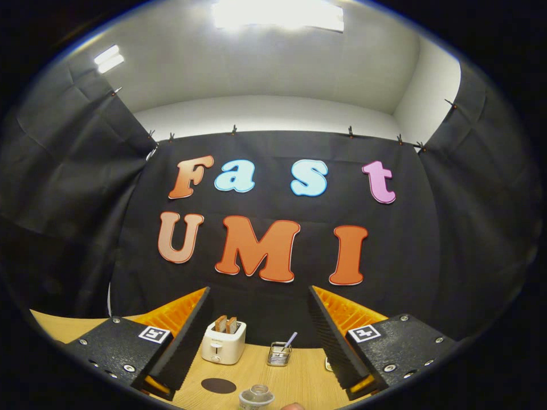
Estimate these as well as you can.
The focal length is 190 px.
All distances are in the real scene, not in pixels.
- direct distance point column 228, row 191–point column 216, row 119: 155.6cm
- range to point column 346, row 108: 196.2cm
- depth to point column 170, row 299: 71.4cm
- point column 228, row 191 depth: 94.3cm
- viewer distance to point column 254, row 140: 113.5cm
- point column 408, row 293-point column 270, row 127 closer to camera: point column 408, row 293
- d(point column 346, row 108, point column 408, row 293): 234.2cm
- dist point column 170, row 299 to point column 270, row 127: 192.6cm
